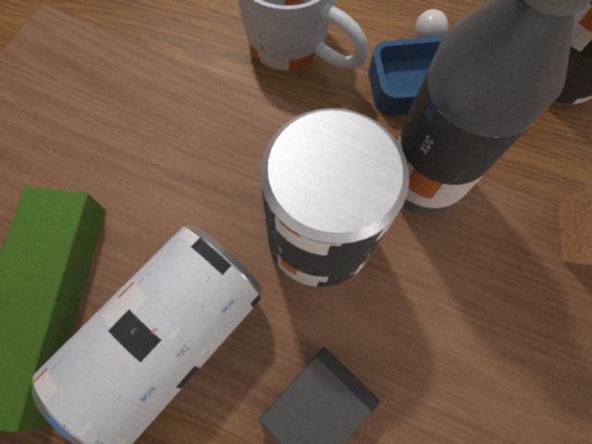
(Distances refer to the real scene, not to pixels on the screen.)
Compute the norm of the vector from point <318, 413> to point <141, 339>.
0.111 metres
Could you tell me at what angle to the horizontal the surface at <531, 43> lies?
65 deg
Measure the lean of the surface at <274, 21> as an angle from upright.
2 deg
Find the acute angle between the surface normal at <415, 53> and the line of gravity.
90 deg
